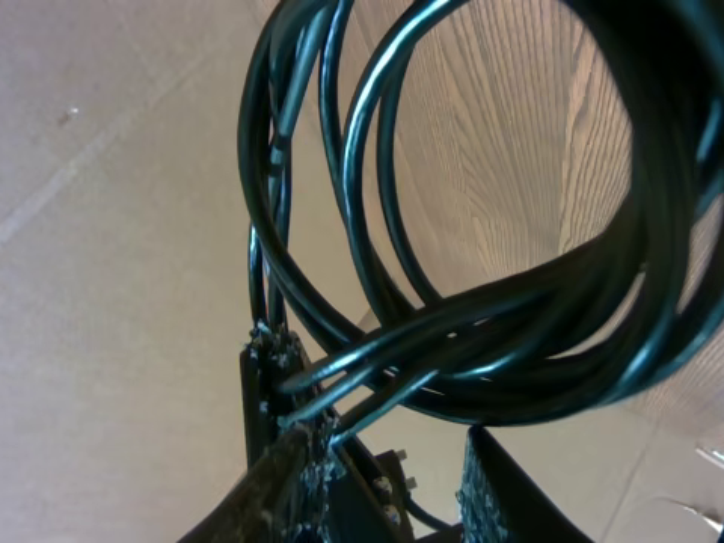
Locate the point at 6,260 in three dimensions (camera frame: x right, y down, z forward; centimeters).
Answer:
(-33.2, -1.1, 48.4)

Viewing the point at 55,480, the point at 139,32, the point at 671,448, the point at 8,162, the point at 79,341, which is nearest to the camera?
the point at 8,162

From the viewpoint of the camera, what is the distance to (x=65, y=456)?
2.074 feet

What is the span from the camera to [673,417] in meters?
0.801

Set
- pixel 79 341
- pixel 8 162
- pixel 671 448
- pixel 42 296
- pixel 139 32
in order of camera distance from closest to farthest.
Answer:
pixel 8 162, pixel 139 32, pixel 42 296, pixel 79 341, pixel 671 448

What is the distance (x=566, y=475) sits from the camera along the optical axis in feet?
2.909

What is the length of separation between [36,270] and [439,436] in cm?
76.8

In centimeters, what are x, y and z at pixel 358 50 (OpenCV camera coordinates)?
(-0.3, -22.7, 50.1)

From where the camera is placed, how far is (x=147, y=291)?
621mm

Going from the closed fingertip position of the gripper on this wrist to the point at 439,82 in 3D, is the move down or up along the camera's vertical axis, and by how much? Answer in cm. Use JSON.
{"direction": "up", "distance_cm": 21.7}

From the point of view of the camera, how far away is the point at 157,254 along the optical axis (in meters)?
0.610

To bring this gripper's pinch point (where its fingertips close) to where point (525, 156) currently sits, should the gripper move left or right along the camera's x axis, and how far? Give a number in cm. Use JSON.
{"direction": "right", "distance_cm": 15.7}

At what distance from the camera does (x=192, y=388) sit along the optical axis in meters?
0.757

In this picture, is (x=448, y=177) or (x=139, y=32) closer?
(x=139, y=32)

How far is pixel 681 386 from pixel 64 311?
81.4cm

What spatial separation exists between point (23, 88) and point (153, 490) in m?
0.610

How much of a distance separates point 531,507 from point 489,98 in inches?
17.16

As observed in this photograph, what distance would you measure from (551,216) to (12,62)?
522mm

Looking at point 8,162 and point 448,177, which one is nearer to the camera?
point 8,162

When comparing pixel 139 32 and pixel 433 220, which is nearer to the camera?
pixel 139 32

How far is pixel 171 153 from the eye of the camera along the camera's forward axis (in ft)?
1.855

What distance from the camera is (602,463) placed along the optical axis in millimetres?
875

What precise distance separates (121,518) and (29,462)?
221 millimetres

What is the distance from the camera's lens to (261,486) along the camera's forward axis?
6.8 cm

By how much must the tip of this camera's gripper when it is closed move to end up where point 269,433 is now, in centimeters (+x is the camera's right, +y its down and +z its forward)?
(-3.2, 0.9, 4.0)

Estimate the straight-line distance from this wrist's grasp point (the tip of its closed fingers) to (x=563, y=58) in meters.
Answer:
0.358

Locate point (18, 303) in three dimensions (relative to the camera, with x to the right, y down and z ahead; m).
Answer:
(-0.339, 0.032, 0.510)
